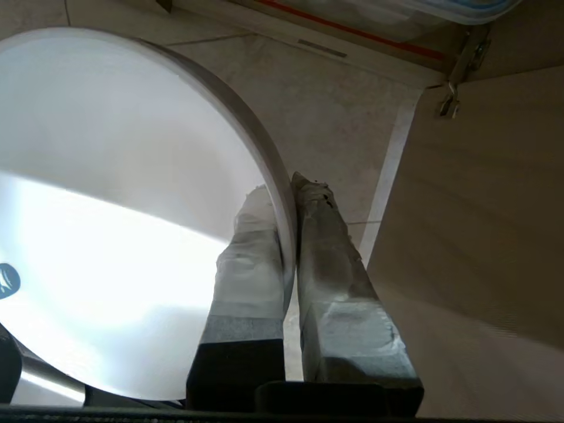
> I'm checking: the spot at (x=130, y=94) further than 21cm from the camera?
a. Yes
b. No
b. No
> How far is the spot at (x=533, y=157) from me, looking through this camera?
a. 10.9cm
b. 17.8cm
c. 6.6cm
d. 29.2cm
d. 29.2cm
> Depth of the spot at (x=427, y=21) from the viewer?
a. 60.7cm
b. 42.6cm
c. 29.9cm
b. 42.6cm
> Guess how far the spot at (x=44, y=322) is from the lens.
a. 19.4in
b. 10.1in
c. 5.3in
c. 5.3in
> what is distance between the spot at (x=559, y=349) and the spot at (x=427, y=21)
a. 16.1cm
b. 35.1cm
b. 35.1cm
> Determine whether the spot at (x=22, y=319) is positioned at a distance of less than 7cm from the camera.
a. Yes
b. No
b. No
